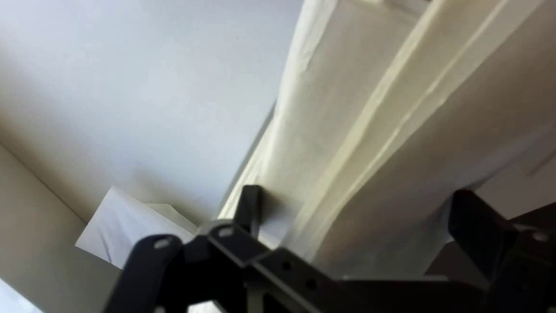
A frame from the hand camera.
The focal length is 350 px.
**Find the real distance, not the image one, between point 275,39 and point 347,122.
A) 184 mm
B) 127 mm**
A

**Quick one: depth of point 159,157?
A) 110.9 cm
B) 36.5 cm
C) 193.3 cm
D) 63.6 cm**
B

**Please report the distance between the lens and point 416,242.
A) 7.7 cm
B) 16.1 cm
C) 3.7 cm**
B

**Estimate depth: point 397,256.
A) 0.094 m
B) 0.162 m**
B

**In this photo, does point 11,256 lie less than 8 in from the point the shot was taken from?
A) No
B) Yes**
A

